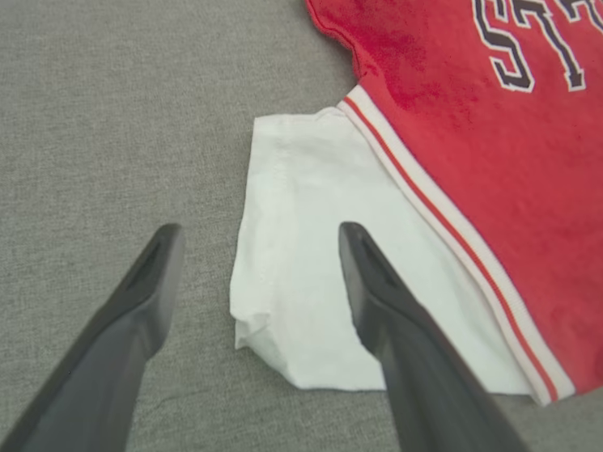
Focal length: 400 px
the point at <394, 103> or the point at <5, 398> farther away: The point at <394, 103>
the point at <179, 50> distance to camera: 223 millimeters
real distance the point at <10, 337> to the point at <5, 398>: 21 millimeters
